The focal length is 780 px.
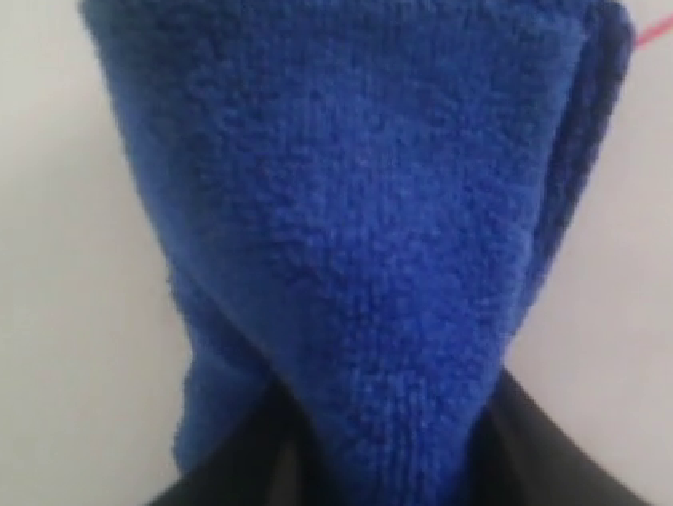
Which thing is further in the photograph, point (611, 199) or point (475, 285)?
point (611, 199)

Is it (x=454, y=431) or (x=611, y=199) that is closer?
(x=454, y=431)

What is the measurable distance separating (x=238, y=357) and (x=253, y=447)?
0.074 feet

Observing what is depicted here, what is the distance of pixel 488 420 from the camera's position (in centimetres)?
9.9

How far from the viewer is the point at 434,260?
9.2cm

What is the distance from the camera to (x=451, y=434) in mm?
96

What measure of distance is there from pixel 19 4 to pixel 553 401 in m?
0.117

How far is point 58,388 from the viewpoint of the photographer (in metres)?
0.154

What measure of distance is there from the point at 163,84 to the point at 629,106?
0.259 feet

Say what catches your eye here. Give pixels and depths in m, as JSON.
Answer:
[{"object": "blue cloth", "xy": [366, 250], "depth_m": 0.089}]

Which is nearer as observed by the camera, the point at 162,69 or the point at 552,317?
the point at 162,69

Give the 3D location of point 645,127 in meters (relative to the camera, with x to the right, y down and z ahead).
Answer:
(0.051, -0.021, 0.128)

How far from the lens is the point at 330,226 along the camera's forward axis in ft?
0.288

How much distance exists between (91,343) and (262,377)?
5.4 cm

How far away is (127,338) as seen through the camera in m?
0.150

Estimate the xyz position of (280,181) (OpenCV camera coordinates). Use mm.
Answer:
(-6, -8, 87)

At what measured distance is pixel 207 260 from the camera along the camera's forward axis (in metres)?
0.096

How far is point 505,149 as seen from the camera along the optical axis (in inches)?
3.64
